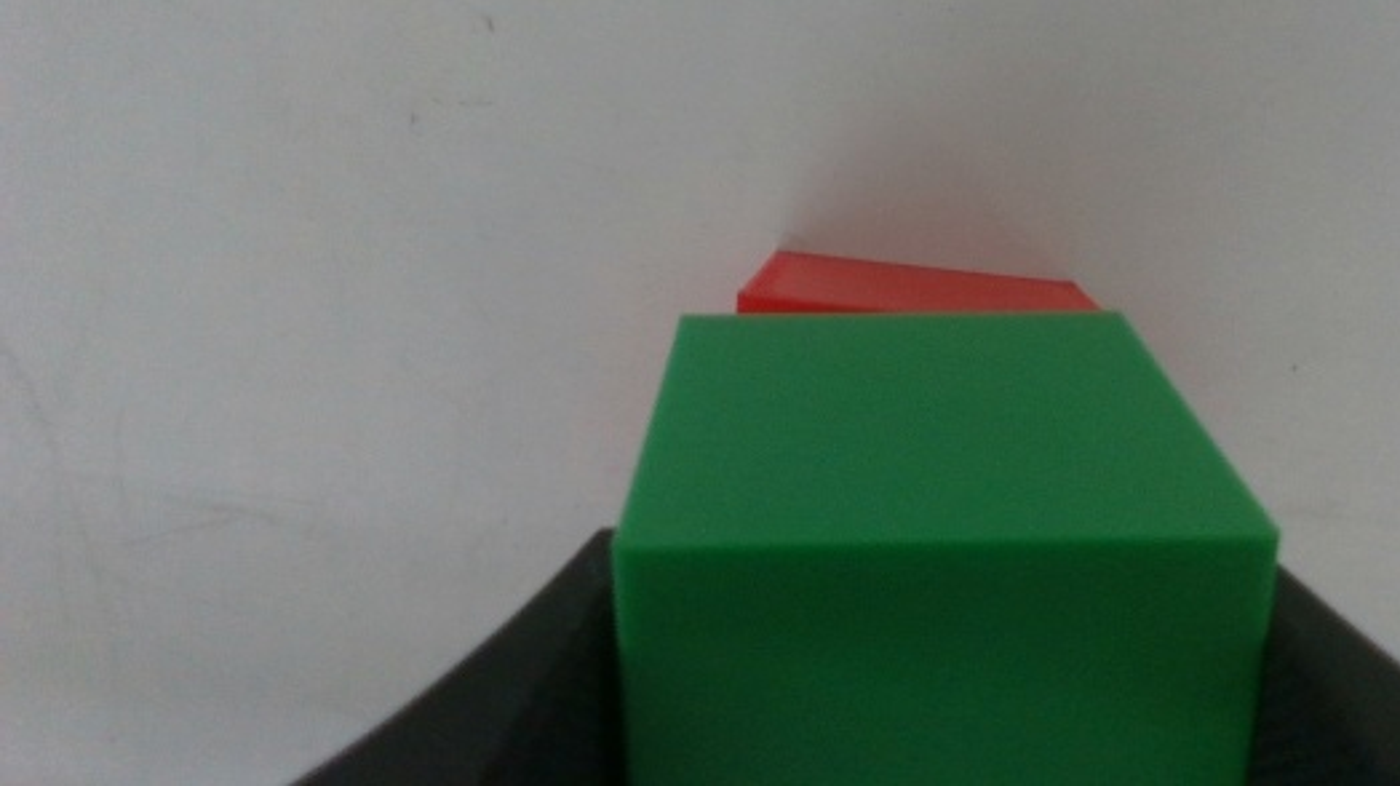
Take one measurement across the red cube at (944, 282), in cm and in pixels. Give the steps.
Physical size ≈ 5.3 cm
Endpoints: (749, 282), (1072, 282)
Size in pixels = 1072 − 749 = 323 px
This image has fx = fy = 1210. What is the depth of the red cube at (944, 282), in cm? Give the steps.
Depth = focal length × physical size / size in pixels = 1210 × 5.3 / 323 = 19.9 cm
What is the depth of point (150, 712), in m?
0.220
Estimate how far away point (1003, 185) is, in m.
0.198
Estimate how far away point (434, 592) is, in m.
0.214
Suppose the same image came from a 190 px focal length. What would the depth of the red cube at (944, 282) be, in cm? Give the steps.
Depth = focal length × physical size / size in pixels = 190 × 5.3 / 323 = 3.1 cm
